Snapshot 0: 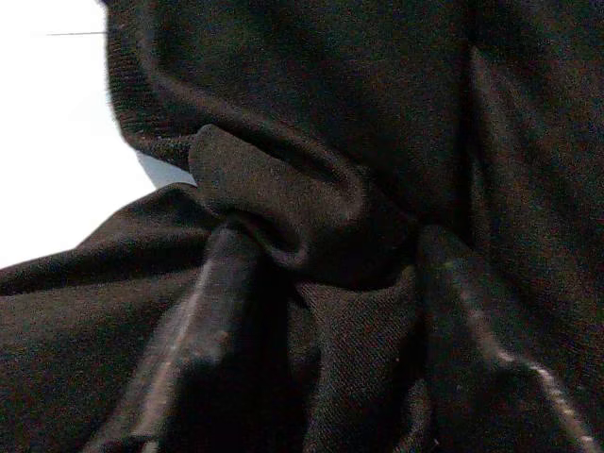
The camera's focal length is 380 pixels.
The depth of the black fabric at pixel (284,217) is 8 cm.
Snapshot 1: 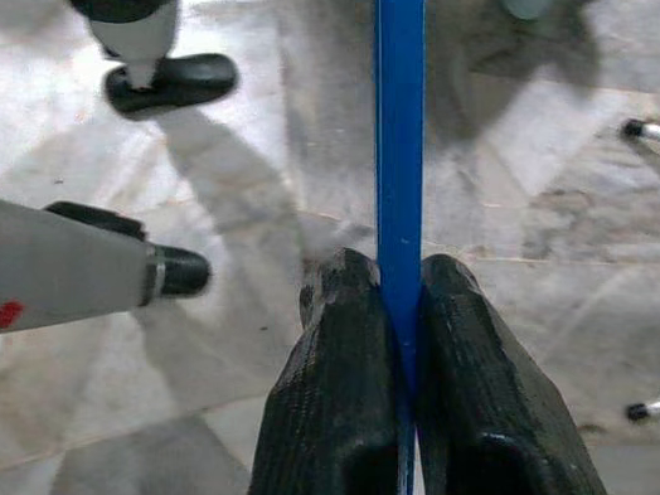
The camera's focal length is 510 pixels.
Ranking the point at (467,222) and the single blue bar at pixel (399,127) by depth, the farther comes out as the point at (467,222).
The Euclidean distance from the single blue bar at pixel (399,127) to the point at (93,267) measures 33 cm.
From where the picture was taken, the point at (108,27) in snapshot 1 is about 46 cm away.
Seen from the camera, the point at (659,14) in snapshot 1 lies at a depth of 88 cm.
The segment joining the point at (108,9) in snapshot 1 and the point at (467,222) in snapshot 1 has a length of 57 cm.
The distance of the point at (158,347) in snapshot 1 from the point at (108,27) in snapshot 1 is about 45 cm.
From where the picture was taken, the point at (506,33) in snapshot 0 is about 9 cm away.
